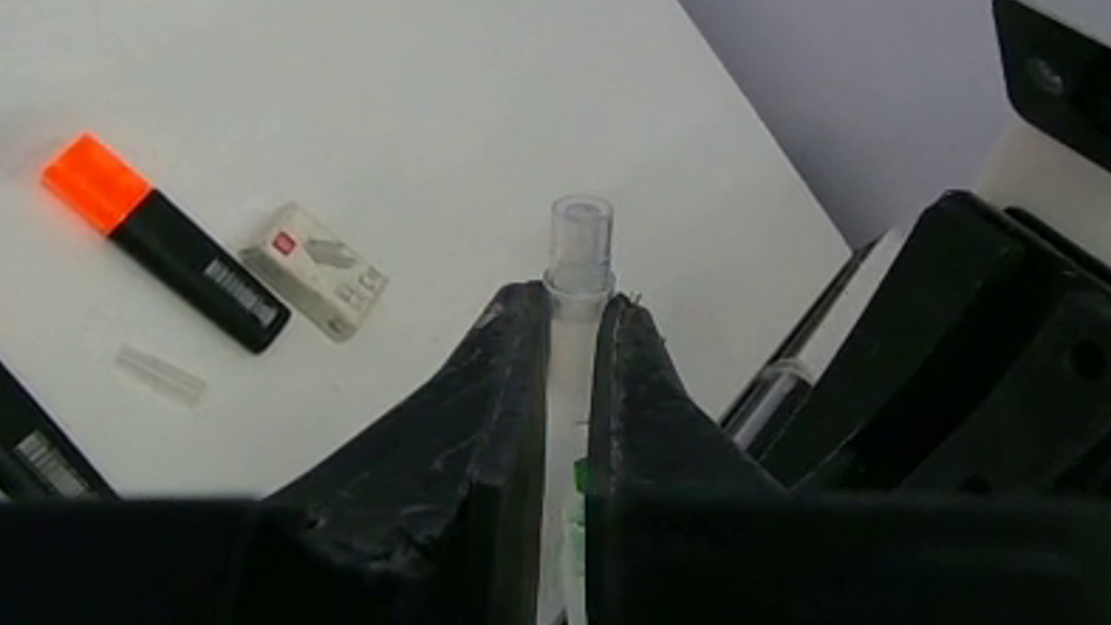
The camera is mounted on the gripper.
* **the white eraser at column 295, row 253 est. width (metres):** 0.032
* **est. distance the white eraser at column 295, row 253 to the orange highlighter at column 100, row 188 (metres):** 0.078
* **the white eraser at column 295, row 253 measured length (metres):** 0.054
